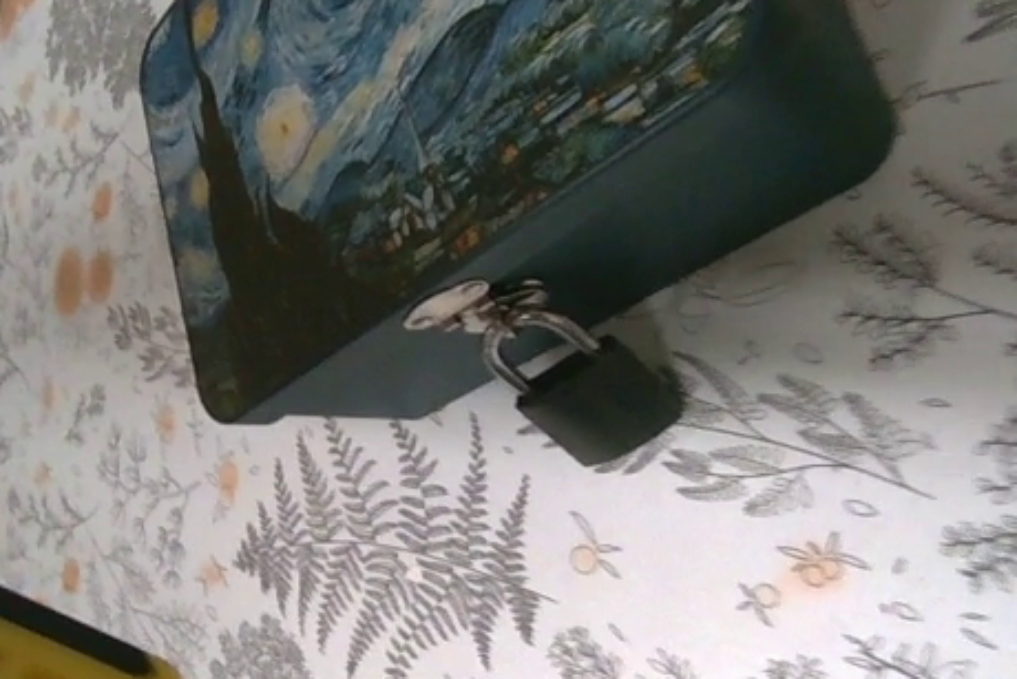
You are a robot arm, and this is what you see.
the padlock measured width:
30 mm
